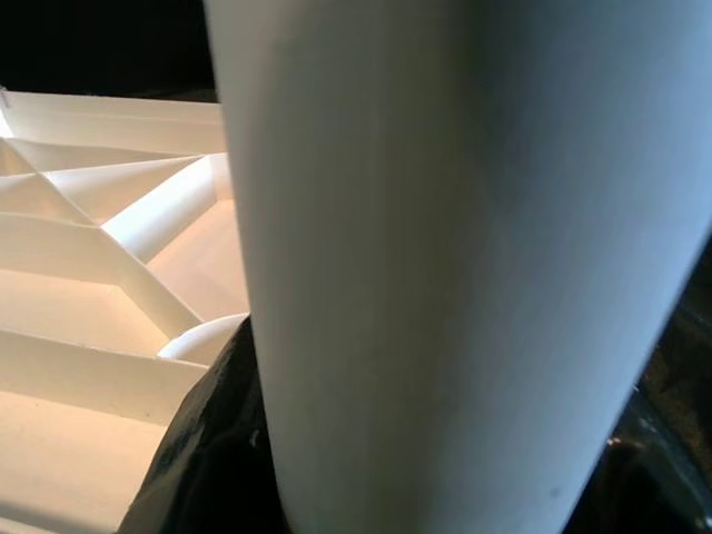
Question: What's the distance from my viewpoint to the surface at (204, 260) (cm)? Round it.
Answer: 20 cm, roughly.

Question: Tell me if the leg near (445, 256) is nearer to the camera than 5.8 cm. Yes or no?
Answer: Yes

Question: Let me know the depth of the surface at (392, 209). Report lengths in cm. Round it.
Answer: Looks like 4 cm.

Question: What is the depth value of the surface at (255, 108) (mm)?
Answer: The surface at (255, 108) sits about 48 mm away.

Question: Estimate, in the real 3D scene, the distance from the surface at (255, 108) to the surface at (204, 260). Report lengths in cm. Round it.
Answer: Straight line: 16 cm.

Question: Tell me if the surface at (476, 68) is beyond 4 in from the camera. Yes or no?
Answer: No

